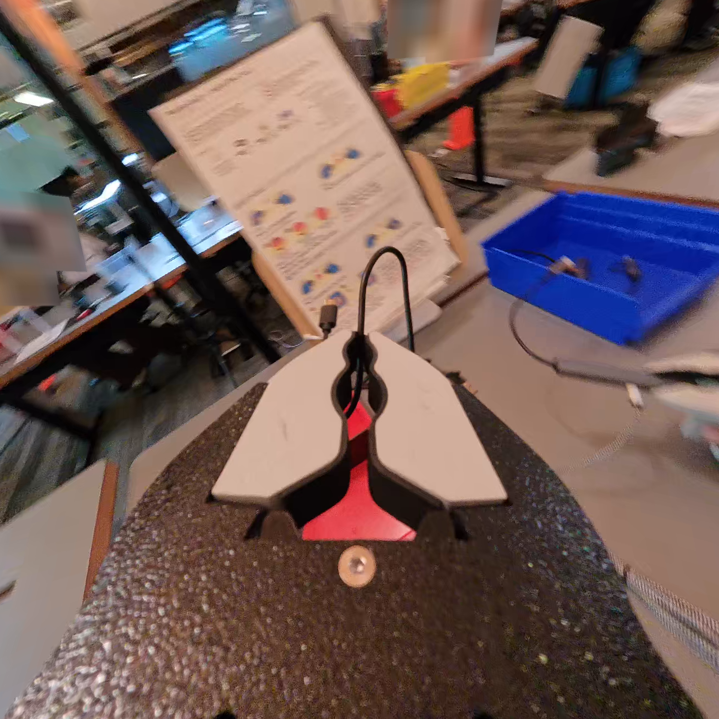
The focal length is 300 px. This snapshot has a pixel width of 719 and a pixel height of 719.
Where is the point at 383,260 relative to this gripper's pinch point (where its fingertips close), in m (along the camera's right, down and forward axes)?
(0.041, -0.159, 0.374)

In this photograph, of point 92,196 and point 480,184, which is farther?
point 480,184

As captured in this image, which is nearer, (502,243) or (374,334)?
(374,334)

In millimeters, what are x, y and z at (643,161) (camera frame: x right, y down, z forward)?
(665, -464, 707)

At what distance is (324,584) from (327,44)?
67.1 cm

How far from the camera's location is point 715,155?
24.90 inches

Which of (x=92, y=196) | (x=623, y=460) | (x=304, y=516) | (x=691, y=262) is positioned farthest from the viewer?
(x=92, y=196)

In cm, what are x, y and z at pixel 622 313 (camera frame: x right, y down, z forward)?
(36.1, -6.3, 41.4)

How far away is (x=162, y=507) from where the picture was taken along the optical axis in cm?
6.1

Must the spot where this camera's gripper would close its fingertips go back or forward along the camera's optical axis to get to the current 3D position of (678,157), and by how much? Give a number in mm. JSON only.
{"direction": "forward", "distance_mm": 529}

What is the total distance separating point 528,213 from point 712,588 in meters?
0.584

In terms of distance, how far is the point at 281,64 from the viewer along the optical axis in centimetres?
45.4

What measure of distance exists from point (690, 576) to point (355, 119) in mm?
699

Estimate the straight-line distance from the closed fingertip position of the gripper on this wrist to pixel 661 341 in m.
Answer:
0.533

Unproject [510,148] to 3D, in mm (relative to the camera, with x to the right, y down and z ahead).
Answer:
(1354, -1899, 2710)

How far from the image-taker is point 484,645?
41 mm

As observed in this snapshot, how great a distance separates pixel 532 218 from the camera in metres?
0.598

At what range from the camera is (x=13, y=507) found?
6.256 feet

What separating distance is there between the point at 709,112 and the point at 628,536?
105.9 centimetres

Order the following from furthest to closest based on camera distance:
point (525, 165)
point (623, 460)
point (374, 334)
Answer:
point (525, 165) → point (623, 460) → point (374, 334)

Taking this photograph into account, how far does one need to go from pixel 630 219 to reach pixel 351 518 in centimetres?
67.7

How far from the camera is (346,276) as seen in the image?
0.503 metres

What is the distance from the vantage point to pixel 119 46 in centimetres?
486.6

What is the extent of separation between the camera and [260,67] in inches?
17.68

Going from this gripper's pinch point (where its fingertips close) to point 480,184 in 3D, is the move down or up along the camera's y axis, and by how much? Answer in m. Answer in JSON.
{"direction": "up", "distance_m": 1.396}

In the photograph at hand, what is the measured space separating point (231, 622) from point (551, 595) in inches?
1.87

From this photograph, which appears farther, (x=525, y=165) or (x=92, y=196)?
(x=525, y=165)
